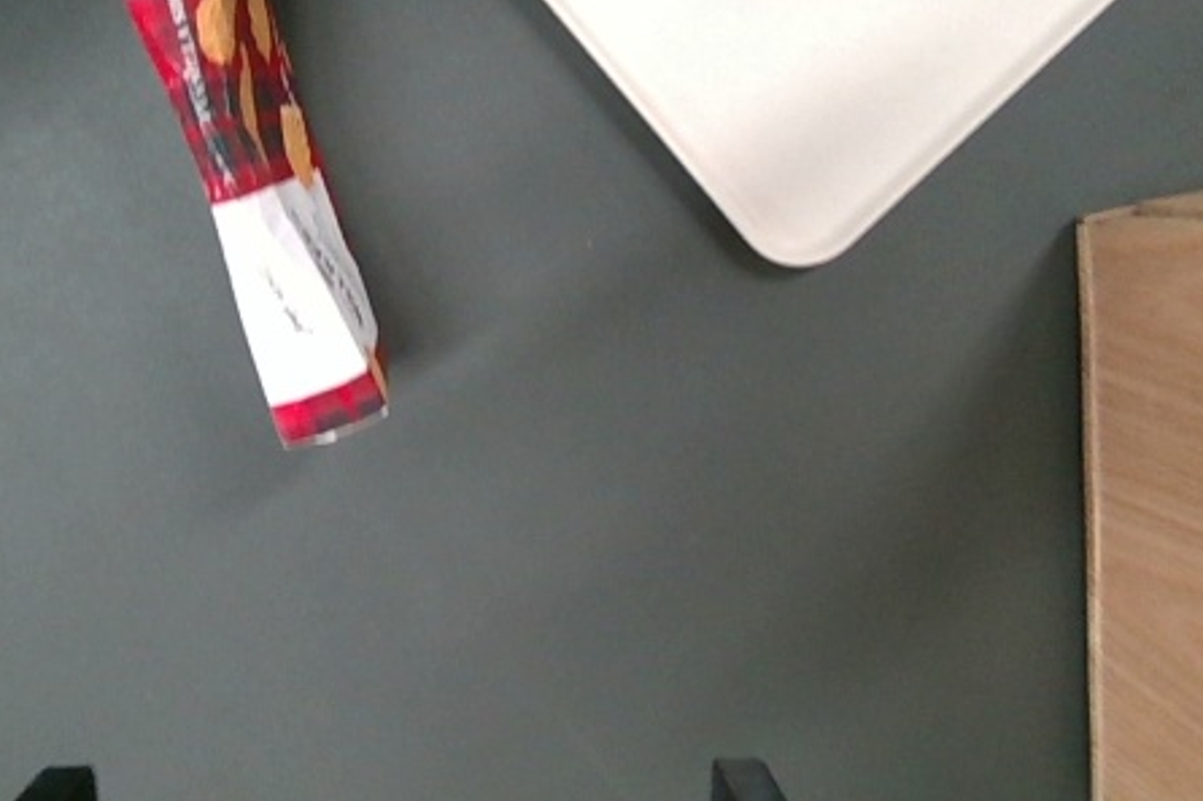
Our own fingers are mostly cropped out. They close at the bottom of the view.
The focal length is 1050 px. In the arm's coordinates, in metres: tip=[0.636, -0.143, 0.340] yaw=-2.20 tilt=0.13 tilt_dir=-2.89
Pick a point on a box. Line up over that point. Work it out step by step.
Box: pixel (230, 130)
Where the gripper would land: (372, 422)
Gap right in the picture ≈ -0.045 m
Gap up in the picture ≈ 0.104 m
Picture right, in the arm's axes = (cos(yaw), sin(yaw)) = (cos(-2.20), sin(-2.20)) = (-0.589, -0.808)
Picture up, in the arm's axes = (-sin(yaw), cos(yaw)) = (0.808, -0.589)
Move = gap right · picture right + gap up · picture up = -0.045 · (-0.589, -0.808) + 0.104 · (0.808, -0.589) = (0.111, -0.025) m
Target = tip + move = (0.636, -0.143) + (0.111, -0.025) = (0.747, -0.168) m
Distance to move = √(0.111² + (-0.025)²) = 0.114 m
Lined up to begin with (within 0.02 m)? 0.114 ≥ 0.02, so no
